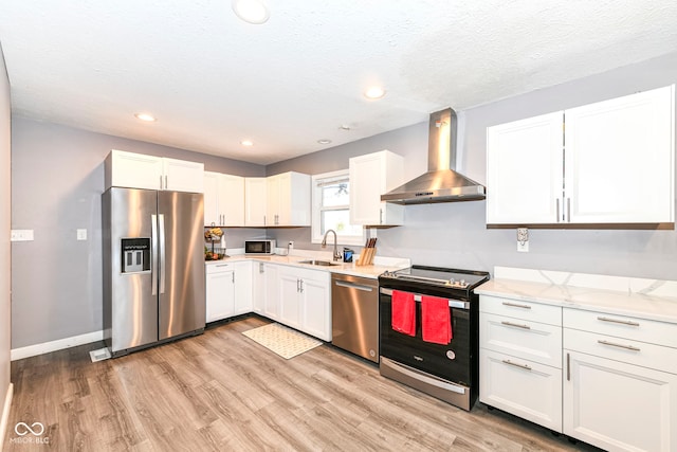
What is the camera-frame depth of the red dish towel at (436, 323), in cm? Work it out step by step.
Opposite edges: (436, 296), (437, 344)
Physical size across the view ≈ 36.8 cm
Apparent size = √((437 - 436)² + (344 - 296)²) = 48 px
Focal length ≈ 290 px
Depth = focal length × physical size / apparent size = 290 × 36.8 / 48 = 222.3 cm
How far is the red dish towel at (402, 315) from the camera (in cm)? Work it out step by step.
Opposite edges: (403, 291), (403, 333)
Physical size across the view ≈ 35.5 cm
Apparent size = 333 - 291 = 42 px
Depth = focal length × physical size / apparent size = 290 × 35.5 / 42 = 245.1 cm
